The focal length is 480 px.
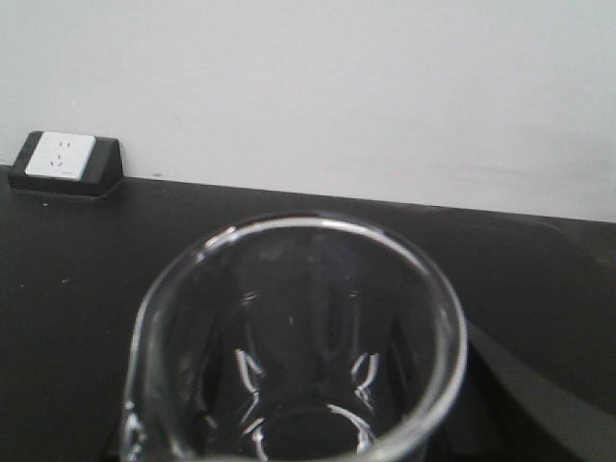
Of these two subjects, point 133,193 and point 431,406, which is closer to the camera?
point 431,406

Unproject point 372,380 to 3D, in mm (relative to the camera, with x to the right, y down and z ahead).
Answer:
(15, 40, 117)

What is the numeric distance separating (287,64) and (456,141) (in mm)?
292

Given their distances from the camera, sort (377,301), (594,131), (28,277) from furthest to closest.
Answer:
(594,131) > (28,277) > (377,301)

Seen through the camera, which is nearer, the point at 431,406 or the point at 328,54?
the point at 431,406

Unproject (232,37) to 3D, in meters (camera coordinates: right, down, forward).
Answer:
(-0.113, -0.265, 0.719)

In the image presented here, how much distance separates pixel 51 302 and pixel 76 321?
0.050 meters

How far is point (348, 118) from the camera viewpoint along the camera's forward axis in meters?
0.760

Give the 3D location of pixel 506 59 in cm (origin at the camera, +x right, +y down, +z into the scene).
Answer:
(28.7, -22.5, 70.1)

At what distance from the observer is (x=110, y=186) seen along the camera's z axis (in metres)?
0.782

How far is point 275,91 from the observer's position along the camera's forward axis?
0.750 meters

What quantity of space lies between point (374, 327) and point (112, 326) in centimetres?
44.7

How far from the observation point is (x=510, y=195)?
0.805 metres

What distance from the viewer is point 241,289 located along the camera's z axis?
0.384 feet

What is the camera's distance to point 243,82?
748 millimetres

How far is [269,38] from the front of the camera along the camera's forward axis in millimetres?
714

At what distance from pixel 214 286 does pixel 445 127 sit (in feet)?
2.307

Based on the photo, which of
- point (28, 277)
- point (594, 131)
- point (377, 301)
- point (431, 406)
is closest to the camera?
point (431, 406)

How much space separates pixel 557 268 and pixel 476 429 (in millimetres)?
659

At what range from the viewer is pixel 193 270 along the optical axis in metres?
0.108

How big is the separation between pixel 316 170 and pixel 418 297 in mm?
708

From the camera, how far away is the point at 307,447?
0.112 m
